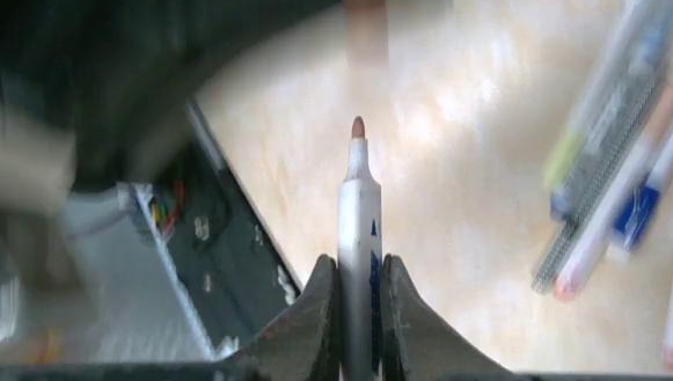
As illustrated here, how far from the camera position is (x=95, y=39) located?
120 mm

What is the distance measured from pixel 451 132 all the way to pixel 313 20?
0.183m

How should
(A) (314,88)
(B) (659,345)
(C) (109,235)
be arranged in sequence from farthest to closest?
(C) (109,235), (A) (314,88), (B) (659,345)

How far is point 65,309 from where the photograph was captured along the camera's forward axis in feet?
0.477

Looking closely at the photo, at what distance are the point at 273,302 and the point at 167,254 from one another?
0.502 ft

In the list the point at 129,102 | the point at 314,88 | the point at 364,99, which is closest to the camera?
the point at 129,102

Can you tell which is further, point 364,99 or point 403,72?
point 364,99

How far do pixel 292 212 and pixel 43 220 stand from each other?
264 mm

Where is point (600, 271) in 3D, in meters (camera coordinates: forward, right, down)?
(0.255, 0.141, 0.043)

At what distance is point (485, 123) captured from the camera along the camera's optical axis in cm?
30.3

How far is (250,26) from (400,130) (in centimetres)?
21.1

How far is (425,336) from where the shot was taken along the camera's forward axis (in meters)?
0.088

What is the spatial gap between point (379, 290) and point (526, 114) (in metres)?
0.206

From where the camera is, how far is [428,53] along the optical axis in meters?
0.334

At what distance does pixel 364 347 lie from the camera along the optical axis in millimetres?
122

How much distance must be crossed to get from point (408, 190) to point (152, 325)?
33.2 centimetres

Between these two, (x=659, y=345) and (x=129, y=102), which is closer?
(x=129, y=102)

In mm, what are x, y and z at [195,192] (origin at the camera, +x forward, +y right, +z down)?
(487, -132, 2)

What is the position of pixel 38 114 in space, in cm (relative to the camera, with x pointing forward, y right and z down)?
(12.1, -6.8, -1.8)

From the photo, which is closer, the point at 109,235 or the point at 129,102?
the point at 129,102

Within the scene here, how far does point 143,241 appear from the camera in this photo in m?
0.550

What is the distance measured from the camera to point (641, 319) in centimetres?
24.0

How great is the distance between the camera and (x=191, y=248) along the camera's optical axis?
1.592 feet
